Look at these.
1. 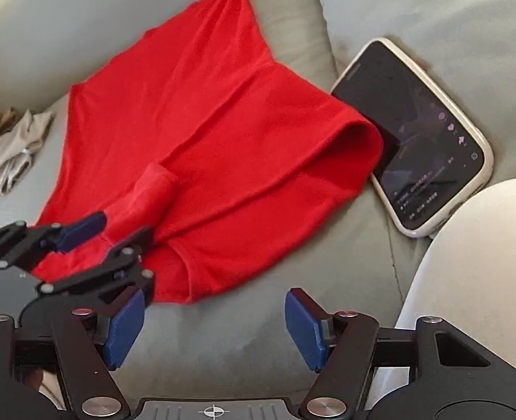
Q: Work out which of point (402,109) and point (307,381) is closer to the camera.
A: Point (307,381).
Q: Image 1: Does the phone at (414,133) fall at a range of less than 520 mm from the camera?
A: Yes.
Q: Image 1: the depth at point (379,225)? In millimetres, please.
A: 250 mm.
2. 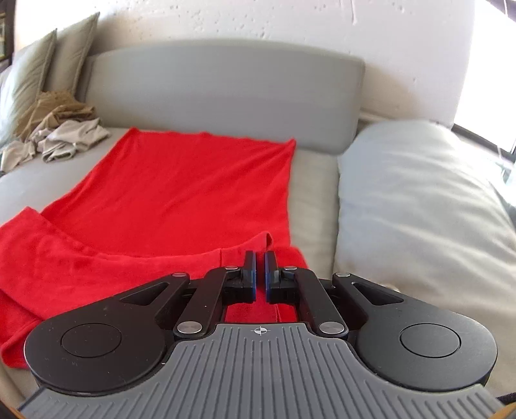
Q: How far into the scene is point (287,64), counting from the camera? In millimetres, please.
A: 479 mm.
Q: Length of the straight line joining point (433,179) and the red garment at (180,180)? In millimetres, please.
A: 392 mm.
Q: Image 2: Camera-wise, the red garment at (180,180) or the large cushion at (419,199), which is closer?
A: The large cushion.
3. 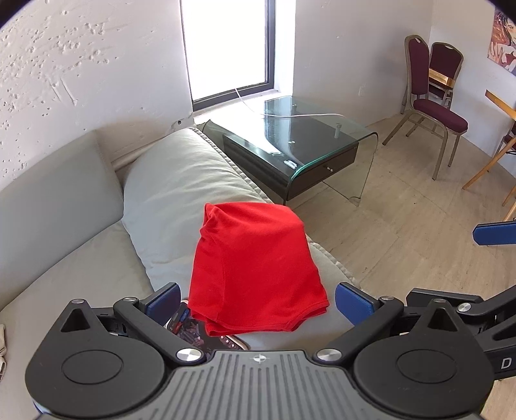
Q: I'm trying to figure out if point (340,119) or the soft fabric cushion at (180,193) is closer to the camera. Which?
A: The soft fabric cushion at (180,193).
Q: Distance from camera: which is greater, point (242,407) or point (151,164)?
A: Point (151,164).
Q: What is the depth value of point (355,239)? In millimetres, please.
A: 962 mm.
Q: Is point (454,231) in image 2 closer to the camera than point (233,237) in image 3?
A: Yes.
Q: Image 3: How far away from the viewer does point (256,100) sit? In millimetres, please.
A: 957 mm.
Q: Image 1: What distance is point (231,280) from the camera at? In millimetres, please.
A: 255 mm.
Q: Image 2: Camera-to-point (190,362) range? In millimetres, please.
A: 44 mm.
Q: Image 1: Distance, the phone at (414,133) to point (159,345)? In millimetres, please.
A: 241 mm.
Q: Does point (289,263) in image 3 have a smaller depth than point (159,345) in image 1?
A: No.
